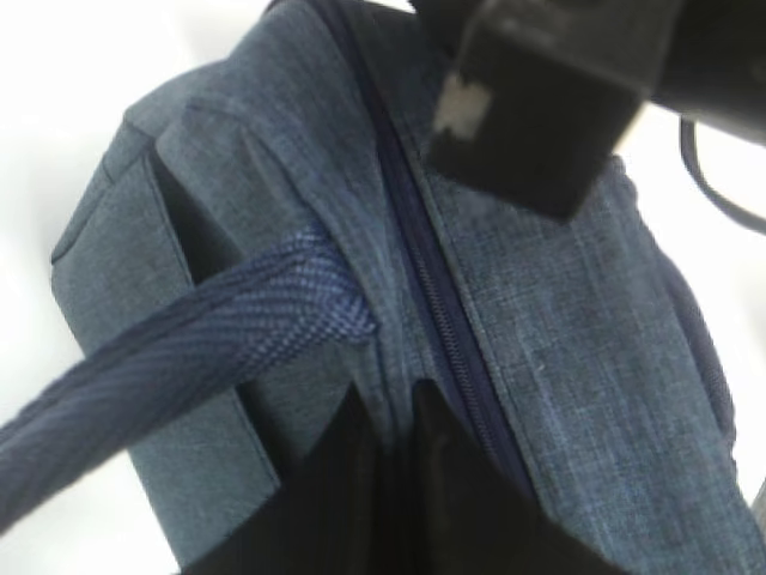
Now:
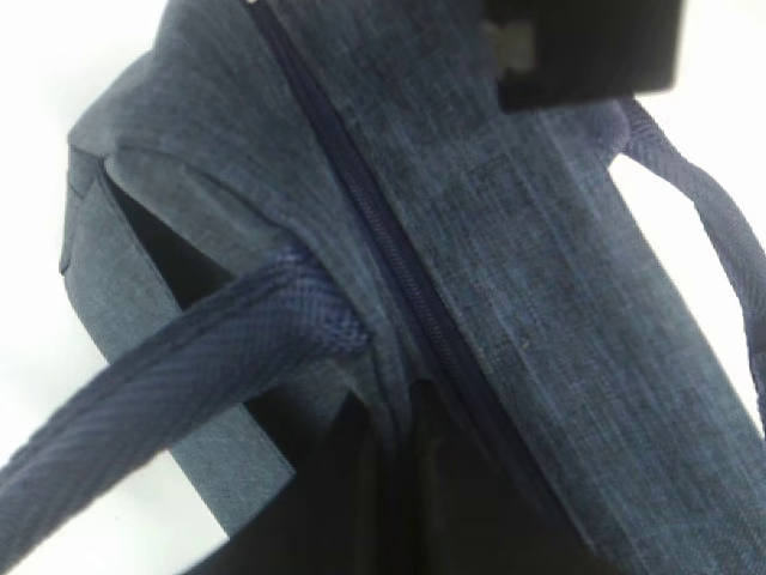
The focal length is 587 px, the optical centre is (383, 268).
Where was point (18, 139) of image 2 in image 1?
[2, 165]
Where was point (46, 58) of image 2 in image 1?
[56, 93]
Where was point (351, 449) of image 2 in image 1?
on the gripper
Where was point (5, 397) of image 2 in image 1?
out of view
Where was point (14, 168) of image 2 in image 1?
out of view
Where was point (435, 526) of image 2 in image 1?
on the gripper
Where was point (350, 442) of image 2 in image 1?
on the gripper
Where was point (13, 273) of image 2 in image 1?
out of view
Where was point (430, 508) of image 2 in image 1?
on the gripper
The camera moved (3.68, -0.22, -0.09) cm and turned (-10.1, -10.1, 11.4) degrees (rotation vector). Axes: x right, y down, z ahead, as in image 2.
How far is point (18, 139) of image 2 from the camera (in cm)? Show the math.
Match in image 1: (2, 165)
Lens distortion: small
Without the rotation = (2, 165) rotated by (10.1, 10.1, -11.4) degrees = (103, 134)
Shift in x = 103 − 18 = 85 px
Pixels from centre = 103 − 383 = -280 px
Depth = (focal length × move right − pixels from centre × move ahead) ÷ shift = (587 × 3.68 − (-280) × (-0.09)) ÷ 85 = (2160.16 − 25.2) ÷ 85 = 2134.96 ÷ 85 = 25.1 cm
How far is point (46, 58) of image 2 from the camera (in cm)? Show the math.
Match in image 1: (56, 93)
Lens distortion: small
Without the rotation = (56, 93) rotated by (10.1, 10.1, -11.4) degrees = (129, 52)
Shift in x = 129 − 46 = 83 px
Pixels from centre = 129 − 383 = -254 px
Depth = (focal length × move right − pixels from centre × move ahead) ÷ shift = (587 × 3.68 − (-254) × (-0.09)) ÷ 83 = (2160.16 − 22.86) ÷ 83 = 2137.3 ÷ 83 = 25.8 cm
